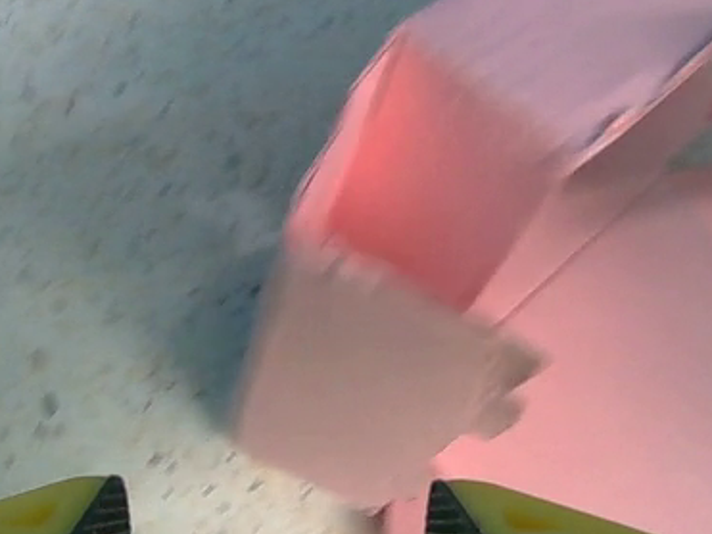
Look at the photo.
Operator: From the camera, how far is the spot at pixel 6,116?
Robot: Roughly 19.4 cm
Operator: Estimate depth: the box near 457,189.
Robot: Roughly 13.2 cm
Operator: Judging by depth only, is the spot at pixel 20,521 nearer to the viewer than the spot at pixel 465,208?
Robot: Yes
